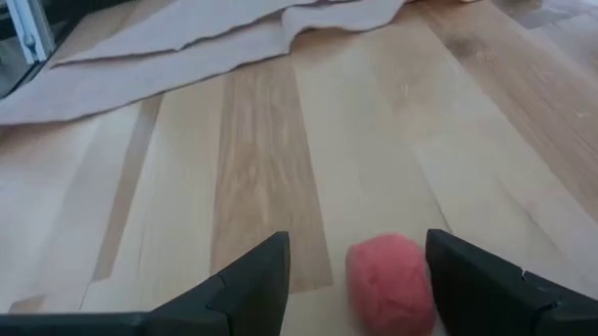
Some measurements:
For the fingertips to meet the pink fruit @ (391, 286), what sideways, vertical and forward/back shift is required (meters)? Answer in a sentence. Travel 0.008 m right, 0.005 m down and 0.017 m back.
